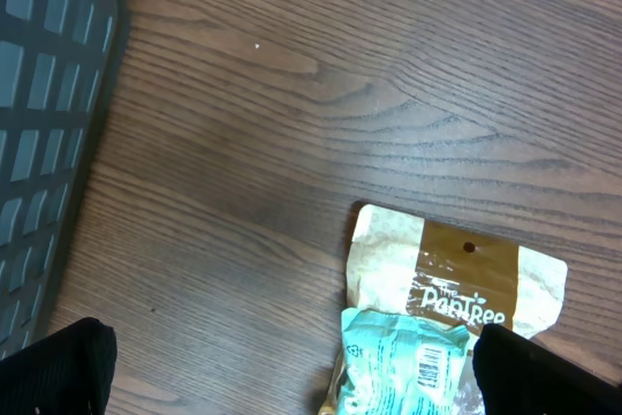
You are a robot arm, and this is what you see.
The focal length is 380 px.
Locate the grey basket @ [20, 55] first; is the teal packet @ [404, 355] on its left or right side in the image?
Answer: right
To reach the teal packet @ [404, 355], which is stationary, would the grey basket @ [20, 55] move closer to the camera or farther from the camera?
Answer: farther
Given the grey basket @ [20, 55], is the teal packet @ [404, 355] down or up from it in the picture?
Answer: down
